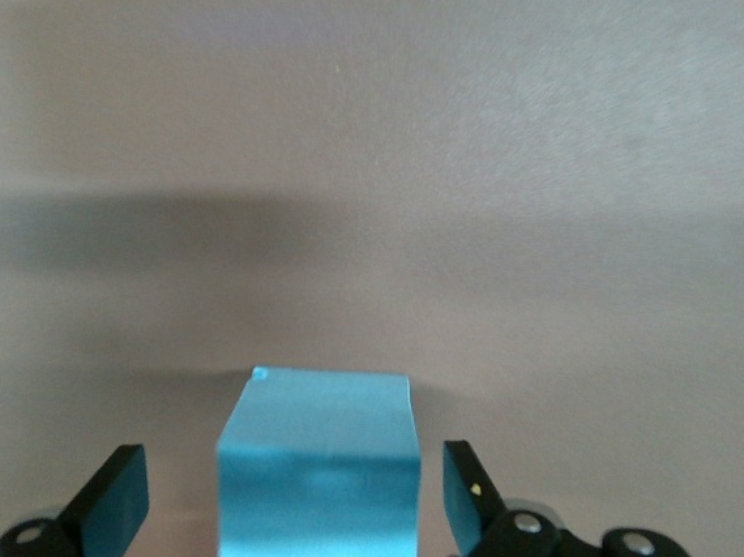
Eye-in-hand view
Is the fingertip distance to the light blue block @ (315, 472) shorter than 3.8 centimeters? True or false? True
